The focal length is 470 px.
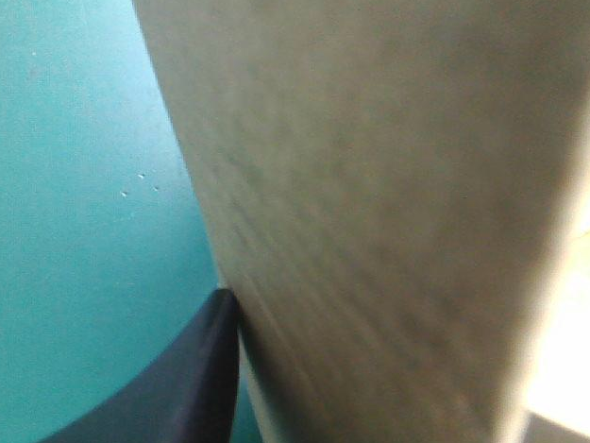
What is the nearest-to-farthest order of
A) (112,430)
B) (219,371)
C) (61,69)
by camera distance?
1. (112,430)
2. (219,371)
3. (61,69)

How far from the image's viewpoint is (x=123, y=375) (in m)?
0.259

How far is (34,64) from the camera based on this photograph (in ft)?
0.779

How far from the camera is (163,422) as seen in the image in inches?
2.58

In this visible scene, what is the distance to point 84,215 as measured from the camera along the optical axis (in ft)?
0.812

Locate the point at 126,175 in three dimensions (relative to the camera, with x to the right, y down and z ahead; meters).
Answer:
(-0.090, -0.025, 0.249)

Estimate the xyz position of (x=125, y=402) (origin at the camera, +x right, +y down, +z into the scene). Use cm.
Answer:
(-2.5, 2.7, 7.2)

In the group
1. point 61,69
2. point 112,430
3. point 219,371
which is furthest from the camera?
point 61,69

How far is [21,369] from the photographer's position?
0.249 meters

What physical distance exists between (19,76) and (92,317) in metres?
0.131

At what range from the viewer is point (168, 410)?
69 mm

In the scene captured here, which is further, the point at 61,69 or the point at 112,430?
the point at 61,69

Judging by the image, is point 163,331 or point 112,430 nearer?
point 112,430

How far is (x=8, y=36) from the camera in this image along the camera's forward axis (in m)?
0.234

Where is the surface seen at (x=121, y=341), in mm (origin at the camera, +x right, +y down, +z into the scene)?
(-94, 65, 257)

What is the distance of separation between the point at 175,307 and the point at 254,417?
0.265 ft

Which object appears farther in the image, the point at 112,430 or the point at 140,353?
the point at 140,353

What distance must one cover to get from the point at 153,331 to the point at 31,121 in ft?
0.418

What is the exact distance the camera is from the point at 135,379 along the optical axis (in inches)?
3.12

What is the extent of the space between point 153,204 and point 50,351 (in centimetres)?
9.4

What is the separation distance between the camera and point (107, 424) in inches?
2.59

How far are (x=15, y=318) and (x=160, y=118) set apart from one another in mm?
129

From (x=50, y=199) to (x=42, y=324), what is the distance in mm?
66
